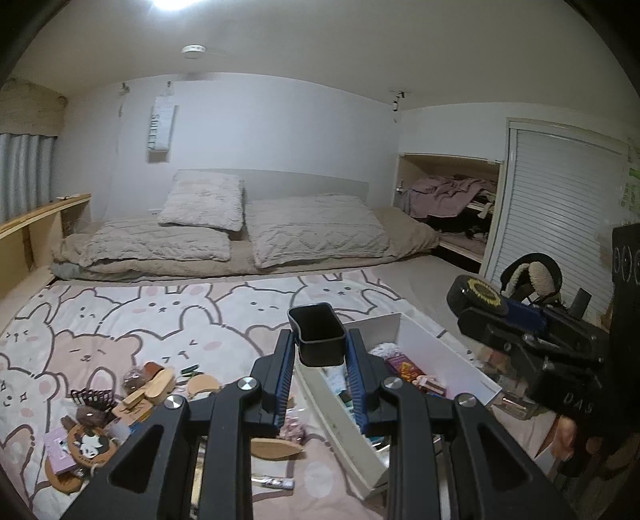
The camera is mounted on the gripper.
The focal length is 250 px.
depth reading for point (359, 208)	1285 millimetres
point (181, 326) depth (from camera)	587 millimetres
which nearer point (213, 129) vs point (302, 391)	point (302, 391)
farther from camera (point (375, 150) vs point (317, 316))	point (375, 150)
